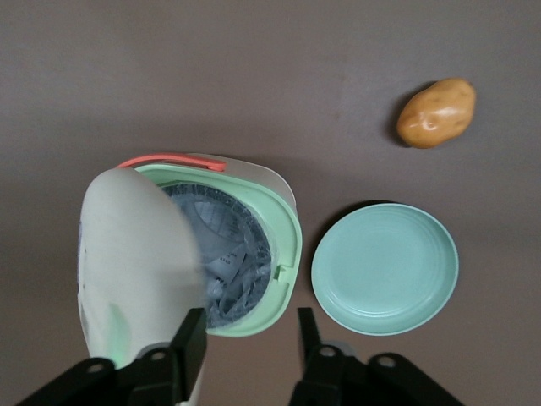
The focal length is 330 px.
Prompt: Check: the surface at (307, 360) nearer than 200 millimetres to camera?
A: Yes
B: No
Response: A: Yes

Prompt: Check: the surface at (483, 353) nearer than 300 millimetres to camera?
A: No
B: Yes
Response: A: No

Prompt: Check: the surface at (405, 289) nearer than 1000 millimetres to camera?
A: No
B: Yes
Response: B: Yes

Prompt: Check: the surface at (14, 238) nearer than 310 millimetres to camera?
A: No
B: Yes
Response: A: No

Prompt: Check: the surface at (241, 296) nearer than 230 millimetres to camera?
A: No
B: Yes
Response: A: No

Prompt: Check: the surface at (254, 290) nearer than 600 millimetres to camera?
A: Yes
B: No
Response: A: Yes

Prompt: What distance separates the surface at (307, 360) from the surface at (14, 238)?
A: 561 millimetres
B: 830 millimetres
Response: A: 561 millimetres

